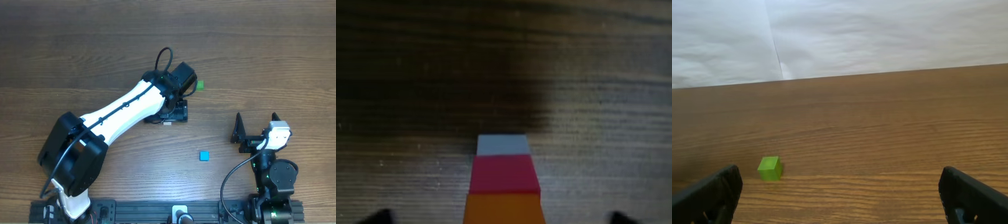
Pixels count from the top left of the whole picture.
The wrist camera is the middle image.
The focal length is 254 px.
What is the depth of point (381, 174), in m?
0.14
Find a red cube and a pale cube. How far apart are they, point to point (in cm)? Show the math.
Red cube: at (504, 176), depth ≈ 10.0 cm
Pale cube: at (502, 144), depth ≈ 12.7 cm
Gap across the image ≈ 1.1 cm
Depth gap = 12.7 - 10.0 = 2.7 cm
Straight-line distance = √(gap across the image² + depth gap²) = √(1.1² + 2.7²) = 2.9 cm
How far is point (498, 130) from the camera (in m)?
0.14
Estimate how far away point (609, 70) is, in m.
0.13
